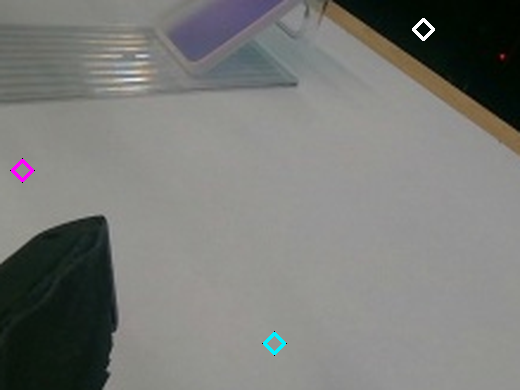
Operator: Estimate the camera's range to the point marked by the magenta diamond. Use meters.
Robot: 0.259 m
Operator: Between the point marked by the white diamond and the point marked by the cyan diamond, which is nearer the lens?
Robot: the point marked by the cyan diamond
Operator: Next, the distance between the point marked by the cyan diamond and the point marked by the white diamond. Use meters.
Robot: 1.474 m
